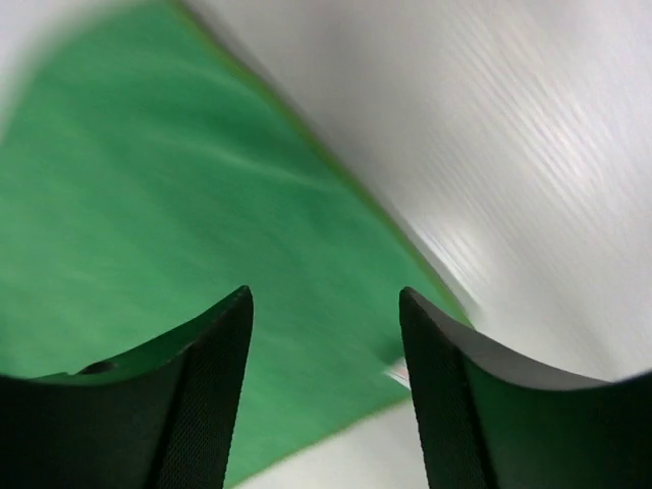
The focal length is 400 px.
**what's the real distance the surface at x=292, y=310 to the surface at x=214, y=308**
12.5 cm

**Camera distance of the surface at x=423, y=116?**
18.3 cm

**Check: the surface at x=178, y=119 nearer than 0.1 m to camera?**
no

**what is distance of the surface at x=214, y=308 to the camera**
12.2 cm

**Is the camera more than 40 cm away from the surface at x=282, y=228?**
no

